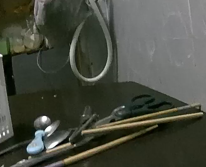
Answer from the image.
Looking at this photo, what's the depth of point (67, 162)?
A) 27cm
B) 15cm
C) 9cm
A

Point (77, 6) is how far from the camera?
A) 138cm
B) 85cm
B

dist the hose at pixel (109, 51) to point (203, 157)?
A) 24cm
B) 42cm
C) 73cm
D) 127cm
C

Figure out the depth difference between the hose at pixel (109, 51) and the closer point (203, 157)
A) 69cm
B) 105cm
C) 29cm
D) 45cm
A

